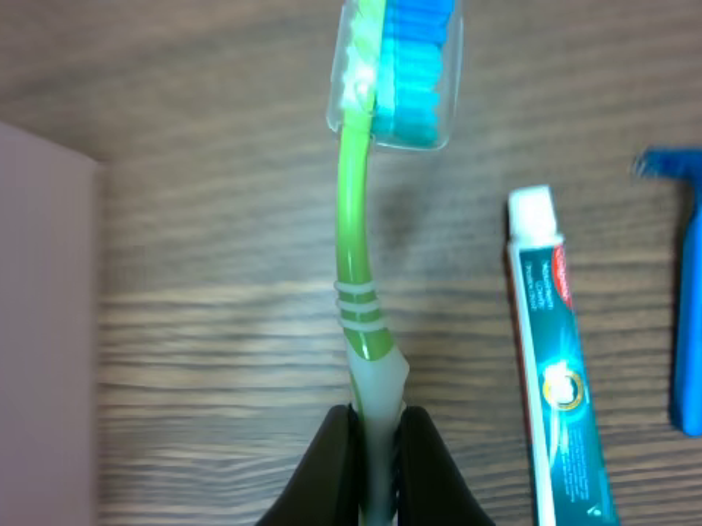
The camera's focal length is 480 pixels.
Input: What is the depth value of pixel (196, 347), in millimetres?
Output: 205 mm
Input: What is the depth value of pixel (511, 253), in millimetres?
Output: 182 mm
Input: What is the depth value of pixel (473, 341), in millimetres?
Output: 195 mm
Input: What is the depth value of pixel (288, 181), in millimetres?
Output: 204 mm
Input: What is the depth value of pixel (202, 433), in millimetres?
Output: 203 mm
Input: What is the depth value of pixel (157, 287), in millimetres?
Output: 207 mm
